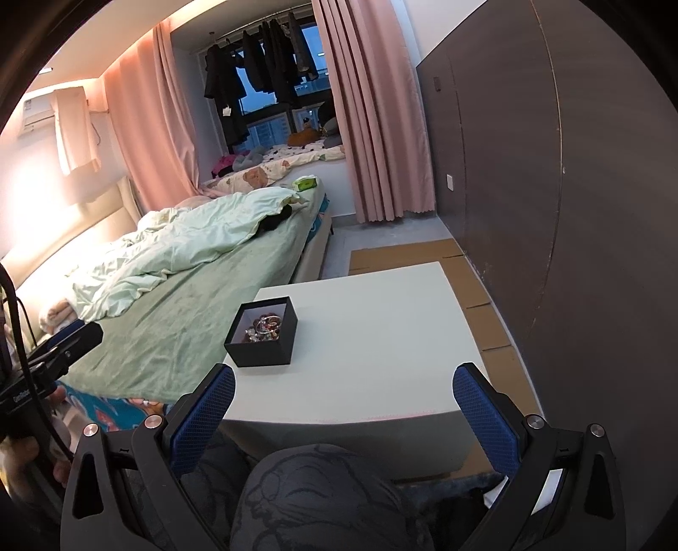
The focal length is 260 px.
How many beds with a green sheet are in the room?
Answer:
One
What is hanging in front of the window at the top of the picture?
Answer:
Dark clothes
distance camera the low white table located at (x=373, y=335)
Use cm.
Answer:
44.4
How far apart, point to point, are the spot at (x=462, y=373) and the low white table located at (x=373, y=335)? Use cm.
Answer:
34.7
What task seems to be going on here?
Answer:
Someone seems to be using a hand-held gripper to handle the small items of jewelry or the box holding them.
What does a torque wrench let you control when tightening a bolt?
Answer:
How much turning force is applied
